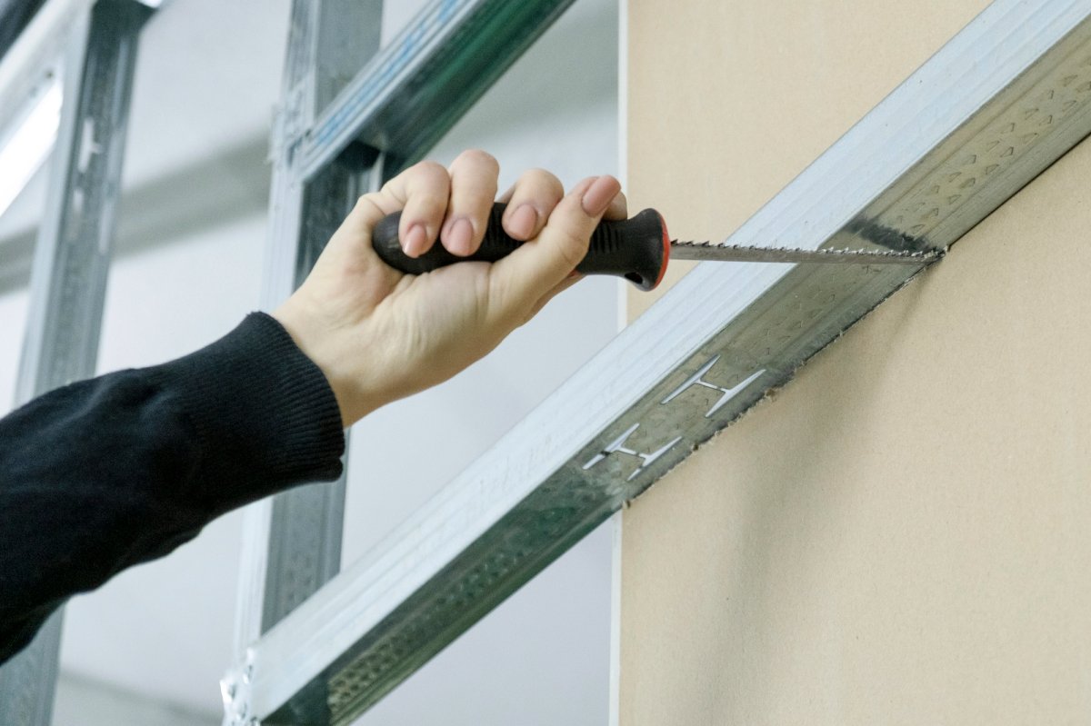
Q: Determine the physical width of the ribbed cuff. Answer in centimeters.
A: I'd say 7.5cm.
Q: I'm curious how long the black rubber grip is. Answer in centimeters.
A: It measures roughly 13.2cm.
